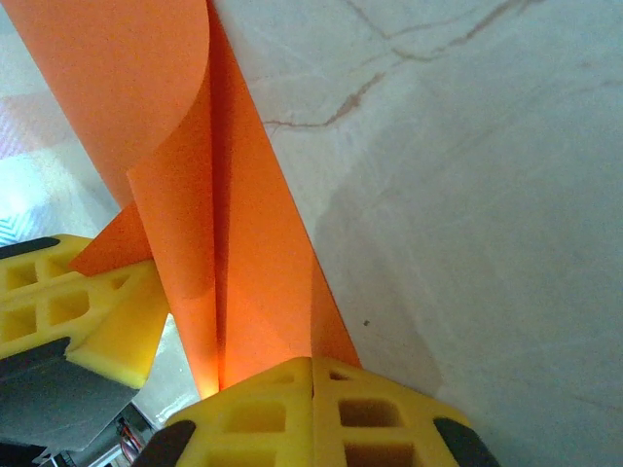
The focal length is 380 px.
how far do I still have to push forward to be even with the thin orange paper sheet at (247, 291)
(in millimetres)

about 16mm

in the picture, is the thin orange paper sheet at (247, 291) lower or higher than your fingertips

higher

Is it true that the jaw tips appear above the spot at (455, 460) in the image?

yes

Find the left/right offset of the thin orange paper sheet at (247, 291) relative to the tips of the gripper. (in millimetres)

left 17mm

